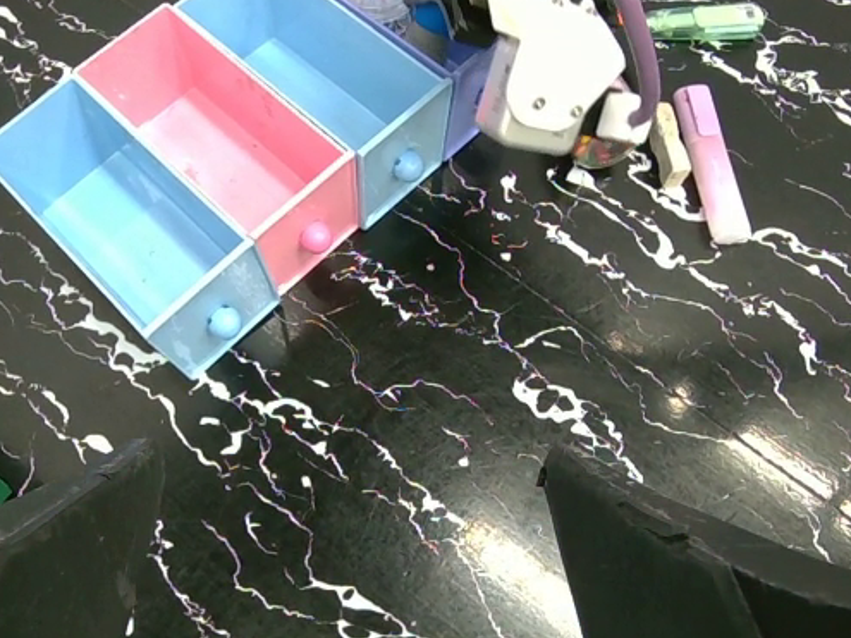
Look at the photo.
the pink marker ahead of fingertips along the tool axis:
27.0 cm
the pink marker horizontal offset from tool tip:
22.9 cm to the right
